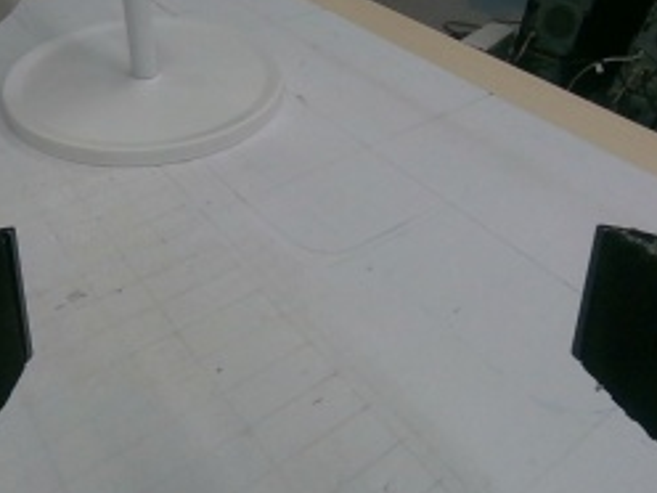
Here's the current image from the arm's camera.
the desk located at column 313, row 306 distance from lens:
0.281 m
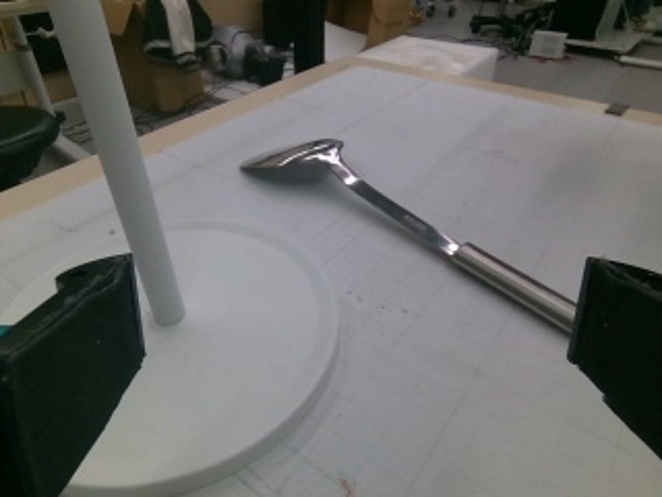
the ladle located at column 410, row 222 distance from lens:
0.358 m
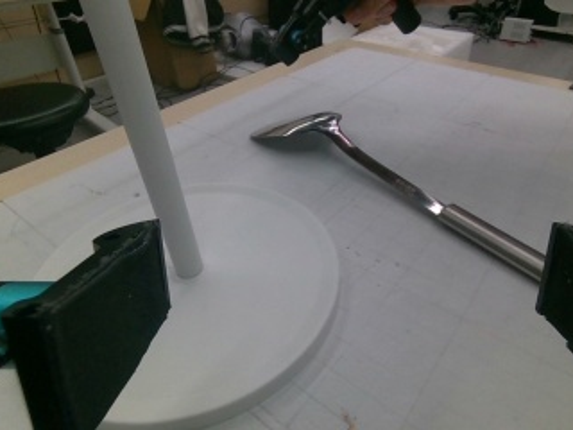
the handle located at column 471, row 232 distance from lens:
0.295 m
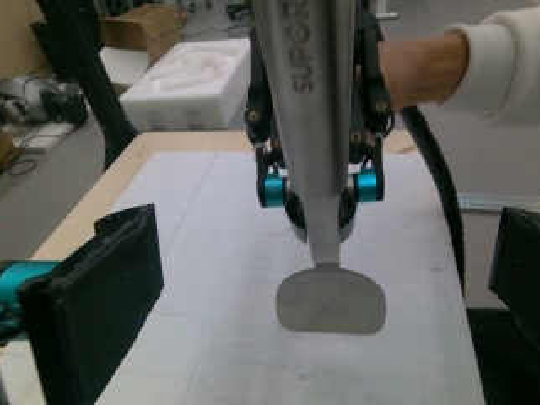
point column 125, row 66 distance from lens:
2.304 m
